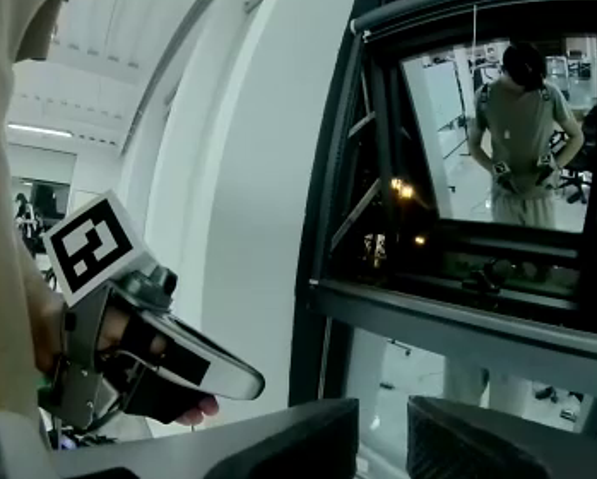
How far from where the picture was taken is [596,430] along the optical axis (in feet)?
0.649

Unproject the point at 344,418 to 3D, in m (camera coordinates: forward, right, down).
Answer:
(0.085, 0.014, 0.069)

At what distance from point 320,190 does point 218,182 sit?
0.273 metres

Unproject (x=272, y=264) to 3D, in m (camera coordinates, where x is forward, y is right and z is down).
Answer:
(0.637, -0.062, 0.058)

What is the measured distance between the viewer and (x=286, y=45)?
1.973ft

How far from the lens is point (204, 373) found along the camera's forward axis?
173 millimetres

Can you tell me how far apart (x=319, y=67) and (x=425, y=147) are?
1.871 feet

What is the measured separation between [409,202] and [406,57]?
1.731 ft

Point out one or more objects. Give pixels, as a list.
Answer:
- window (500, 163)

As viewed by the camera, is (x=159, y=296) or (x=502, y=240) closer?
(x=159, y=296)

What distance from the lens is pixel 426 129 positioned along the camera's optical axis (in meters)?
0.977

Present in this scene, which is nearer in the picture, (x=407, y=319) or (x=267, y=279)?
(x=407, y=319)

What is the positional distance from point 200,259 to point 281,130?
340 mm

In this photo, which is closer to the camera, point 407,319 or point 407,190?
point 407,319

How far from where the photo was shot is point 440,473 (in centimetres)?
5.8

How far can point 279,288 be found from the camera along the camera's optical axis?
653 mm

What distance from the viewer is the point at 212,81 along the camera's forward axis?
138.9cm

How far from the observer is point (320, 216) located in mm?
700
